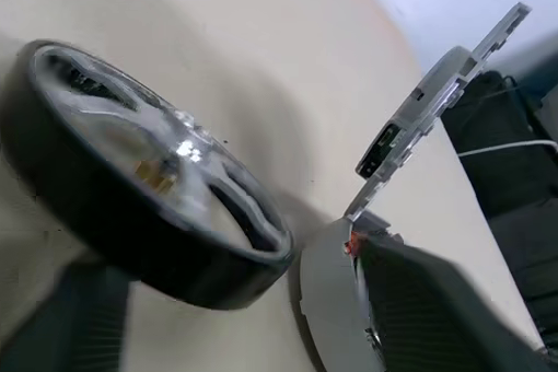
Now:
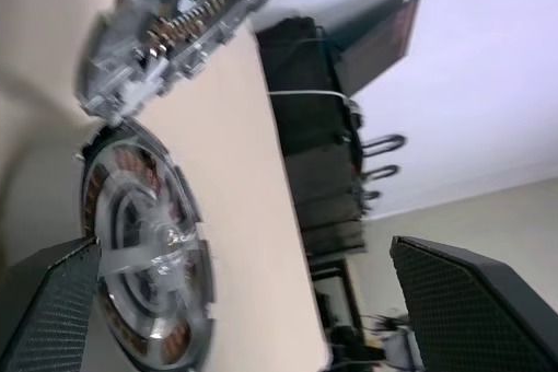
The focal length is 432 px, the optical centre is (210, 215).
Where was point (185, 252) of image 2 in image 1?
hidden
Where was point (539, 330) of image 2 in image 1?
on the gripper
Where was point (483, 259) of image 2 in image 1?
on the gripper
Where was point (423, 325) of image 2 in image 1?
on the gripper
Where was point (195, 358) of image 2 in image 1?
out of view
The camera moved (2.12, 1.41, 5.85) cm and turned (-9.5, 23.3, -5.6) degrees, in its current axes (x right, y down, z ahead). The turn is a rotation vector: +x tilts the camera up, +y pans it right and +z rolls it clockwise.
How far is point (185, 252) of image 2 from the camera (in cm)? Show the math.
Match in image 1: hidden, so can't triangulate
Estimated depth ≈ 17.5 cm
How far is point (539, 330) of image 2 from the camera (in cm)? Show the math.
Match in image 1: it moves with the camera, so can't triangulate
Estimated depth ≈ 6.0 cm
